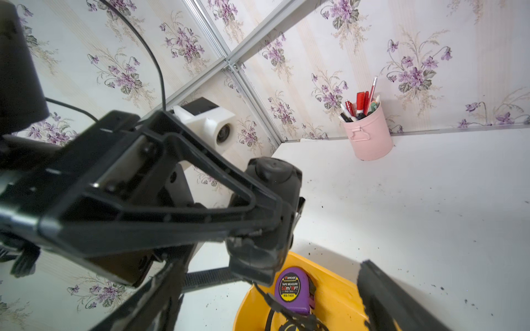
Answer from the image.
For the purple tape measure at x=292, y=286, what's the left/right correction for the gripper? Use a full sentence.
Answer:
To line the gripper up with the purple tape measure at x=292, y=286, it needs to move 4.3 centimetres to the right.
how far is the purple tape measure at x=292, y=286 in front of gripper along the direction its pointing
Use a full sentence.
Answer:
The forward distance from the fingertips along the approach axis to the purple tape measure at x=292, y=286 is 13.9 centimetres.
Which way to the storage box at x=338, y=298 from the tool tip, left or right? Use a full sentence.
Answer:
Relative to my fingers, the storage box at x=338, y=298 is on my right.
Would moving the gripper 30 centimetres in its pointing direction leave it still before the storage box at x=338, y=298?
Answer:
no
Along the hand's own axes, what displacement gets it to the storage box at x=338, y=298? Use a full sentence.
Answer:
In the end effector's own frame, reaching the storage box at x=338, y=298 takes a move of 11.5 centimetres to the right, 22.9 centimetres down and 11.8 centimetres forward.
